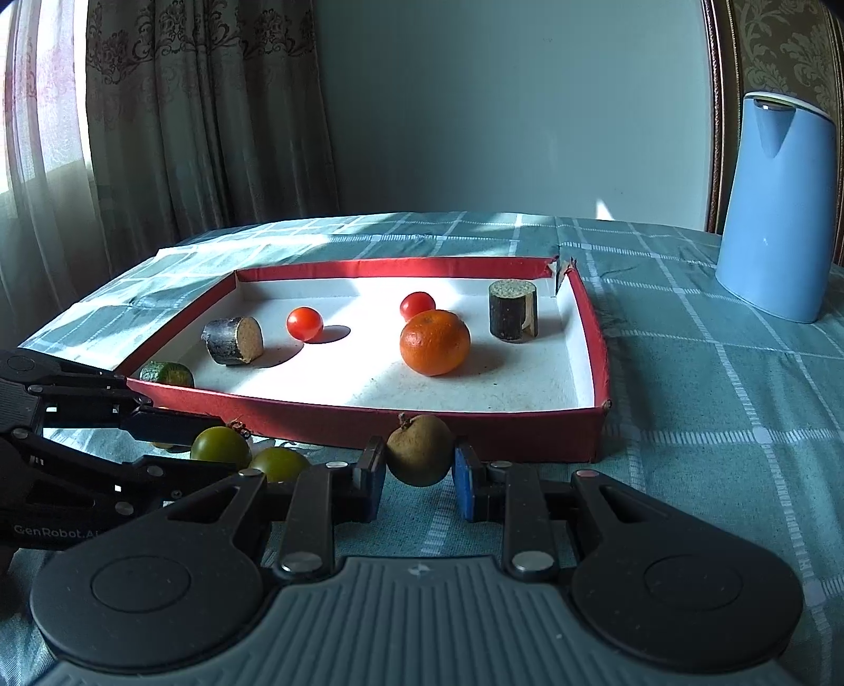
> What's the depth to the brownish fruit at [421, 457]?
0.129 meters
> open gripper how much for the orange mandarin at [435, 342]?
0.044 meters
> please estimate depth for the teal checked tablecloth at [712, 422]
0.179 meters
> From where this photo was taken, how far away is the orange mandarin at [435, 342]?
0.233 meters
